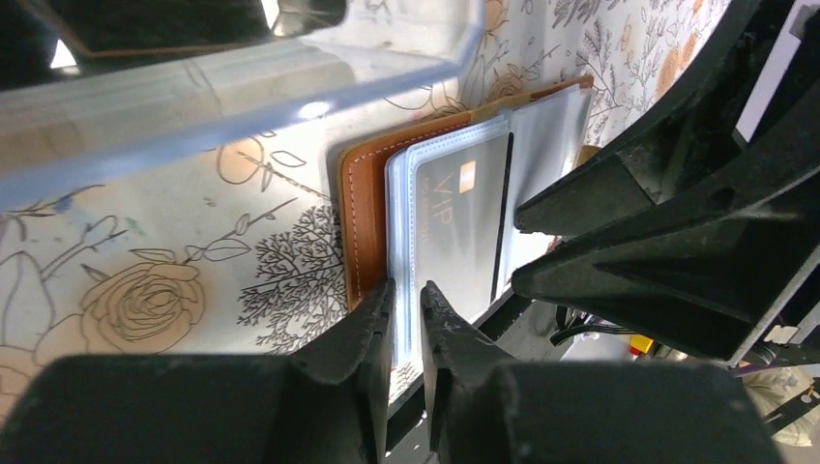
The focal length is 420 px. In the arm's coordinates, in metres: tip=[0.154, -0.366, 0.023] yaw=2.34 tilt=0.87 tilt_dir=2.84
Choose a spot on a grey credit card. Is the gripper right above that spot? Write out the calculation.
Grey credit card: at (462, 179)
Going straight down, the gripper lands at: (381, 274)
Gap right in the picture ≈ 0.036 m
Gap up in the picture ≈ 0.030 m
Picture right, in the arm's axes = (cos(yaw), sin(yaw)) = (cos(2.34), sin(2.34)) = (-0.696, 0.718)
Picture up, in the arm's axes = (-sin(yaw), cos(yaw)) = (-0.718, -0.696)
Move = gap right × picture right + gap up × picture up = 0.036 × (-0.696, 0.718) + 0.030 × (-0.718, -0.696) = (-0.047, 0.005) m
Target = tip + move = (0.154, -0.366) + (-0.047, 0.005) = (0.107, -0.361) m
Distance to move = √((-0.047)² + 0.005²) = 0.047 m
Lined up (within 0.02 m)? 0.047 ≥ 0.02, so no
